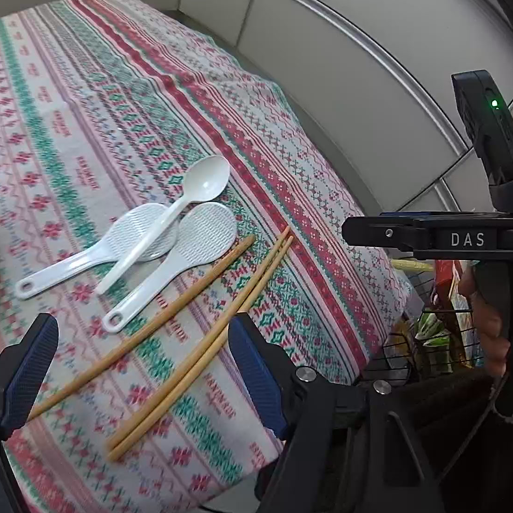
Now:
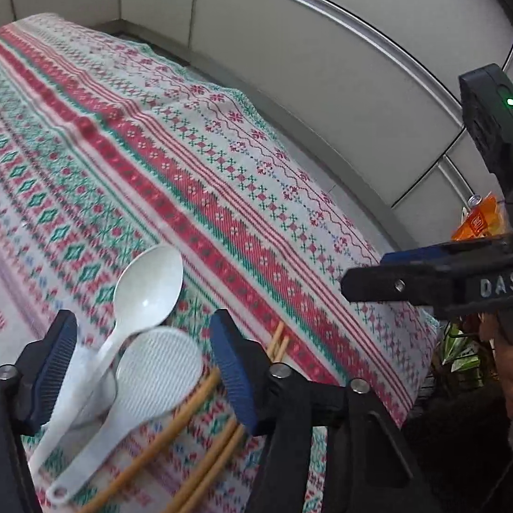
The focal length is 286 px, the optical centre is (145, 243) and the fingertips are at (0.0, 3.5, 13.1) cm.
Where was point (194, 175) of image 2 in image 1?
[239, 128]
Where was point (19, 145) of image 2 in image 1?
[115, 82]
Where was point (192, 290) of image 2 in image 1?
[232, 190]
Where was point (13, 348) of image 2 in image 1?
[102, 202]
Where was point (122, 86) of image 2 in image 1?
[192, 62]
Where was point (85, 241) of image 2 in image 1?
[164, 147]
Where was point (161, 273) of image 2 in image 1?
[216, 170]
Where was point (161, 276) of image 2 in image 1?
[216, 172]
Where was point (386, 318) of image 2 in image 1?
[365, 256]
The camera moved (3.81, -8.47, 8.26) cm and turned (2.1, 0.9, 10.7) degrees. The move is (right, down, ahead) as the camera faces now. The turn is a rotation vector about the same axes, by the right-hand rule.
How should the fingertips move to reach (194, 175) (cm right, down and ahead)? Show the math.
Same point in image 1: (239, 128)
Lens distortion: too large to triangulate
Depth by eye ≈ 21.8 cm
Right of the camera ≈ 3.9 cm
Down from the camera ≈ -5.3 cm
Offset = (right, down, depth) - fingertips = (3.9, -5.3, 21.8) - (0.0, 3.5, 13.1) = (3.9, -8.8, 8.7) cm
Between the fingers? no
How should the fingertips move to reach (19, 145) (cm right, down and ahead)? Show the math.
Same point in image 1: (115, 82)
Lens distortion: too large to triangulate
Depth by eye ≈ 23.5 cm
Right of the camera ≈ -11.6 cm
Down from the camera ≈ -9.1 cm
Offset = (right, down, depth) - fingertips = (-11.6, -9.1, 23.5) - (0.0, 3.5, 13.1) = (-11.6, -12.6, 10.4) cm
Between the fingers? no
